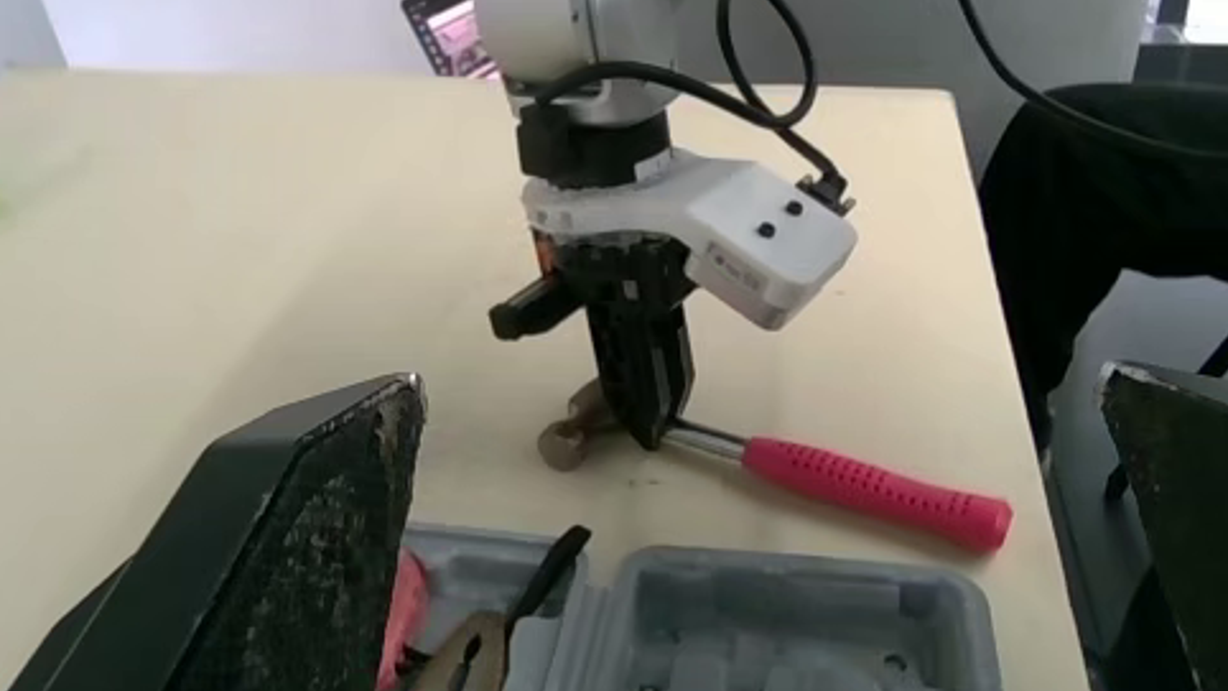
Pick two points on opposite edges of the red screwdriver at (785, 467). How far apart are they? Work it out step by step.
Actual span ~ 13.0 cm
Endpoints: (666, 434), (1007, 530)
Apparent span = sqrt((1007 - 666)**2 + (530 - 434)**2) = 354 px
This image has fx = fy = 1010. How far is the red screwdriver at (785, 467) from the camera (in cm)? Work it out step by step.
Distance from the camera = focal length * actual span / apparent span = 1010 * 13.0 / 354 = 37.1 cm
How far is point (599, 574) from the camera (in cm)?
34.0
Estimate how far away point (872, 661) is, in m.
0.300
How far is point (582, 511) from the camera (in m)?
0.366
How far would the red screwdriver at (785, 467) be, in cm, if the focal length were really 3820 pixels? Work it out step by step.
Distance from the camera = focal length * actual span / apparent span = 3820 * 13.0 / 354 = 140.3 cm
